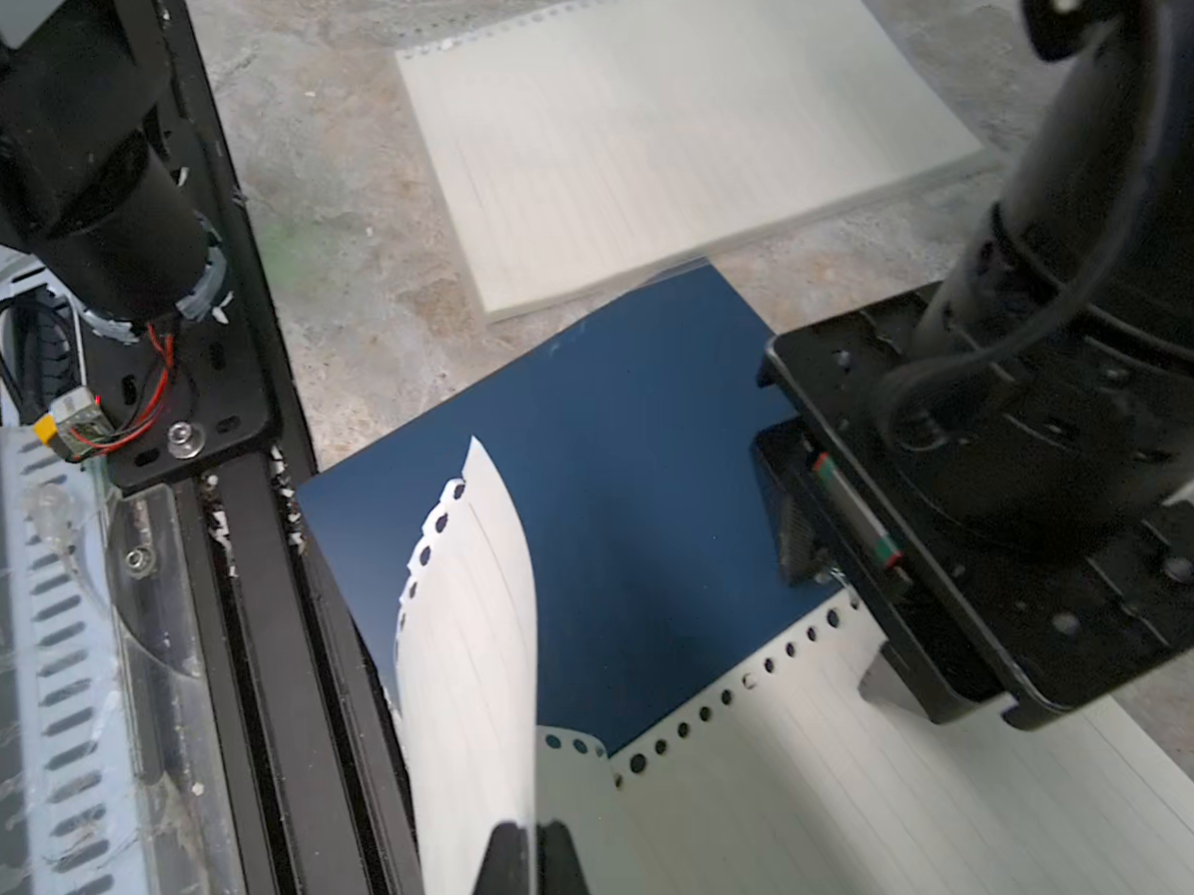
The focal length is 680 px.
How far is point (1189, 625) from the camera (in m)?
0.150
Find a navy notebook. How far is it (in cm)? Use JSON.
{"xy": [632, 423], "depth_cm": 28.7}
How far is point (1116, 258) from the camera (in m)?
0.103
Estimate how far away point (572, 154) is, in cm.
35.3
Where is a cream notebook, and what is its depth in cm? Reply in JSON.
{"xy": [673, 112], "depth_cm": 36.3}
